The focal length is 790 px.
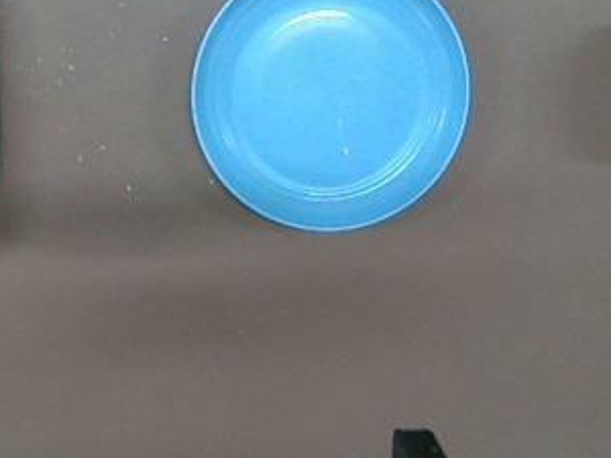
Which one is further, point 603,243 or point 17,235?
point 603,243

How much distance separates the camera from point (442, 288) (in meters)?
0.636

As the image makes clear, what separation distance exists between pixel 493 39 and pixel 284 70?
0.157 meters

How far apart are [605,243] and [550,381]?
119mm

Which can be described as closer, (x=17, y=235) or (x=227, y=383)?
(x=17, y=235)

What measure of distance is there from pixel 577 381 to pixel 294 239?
0.836ft

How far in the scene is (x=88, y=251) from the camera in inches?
23.56

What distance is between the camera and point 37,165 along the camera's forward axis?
0.577m

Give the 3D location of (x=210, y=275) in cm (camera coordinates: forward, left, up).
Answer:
(61.4, 7.4, -3.6)

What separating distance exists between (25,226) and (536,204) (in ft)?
1.283

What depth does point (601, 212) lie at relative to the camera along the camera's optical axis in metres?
0.634

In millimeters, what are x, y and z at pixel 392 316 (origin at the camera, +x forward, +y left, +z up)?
(638, -65, -67)

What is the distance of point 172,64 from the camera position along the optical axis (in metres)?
0.568

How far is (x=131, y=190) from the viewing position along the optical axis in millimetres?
589

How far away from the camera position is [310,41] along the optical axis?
56.8 cm

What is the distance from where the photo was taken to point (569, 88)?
23.84 inches

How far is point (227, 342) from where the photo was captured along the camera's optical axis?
62.9cm

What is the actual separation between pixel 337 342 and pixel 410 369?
0.205 feet

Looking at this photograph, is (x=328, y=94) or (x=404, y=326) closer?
(x=328, y=94)

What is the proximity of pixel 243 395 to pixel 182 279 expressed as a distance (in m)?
0.108

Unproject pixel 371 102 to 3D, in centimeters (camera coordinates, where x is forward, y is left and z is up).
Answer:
(58.4, -4.8, 9.3)
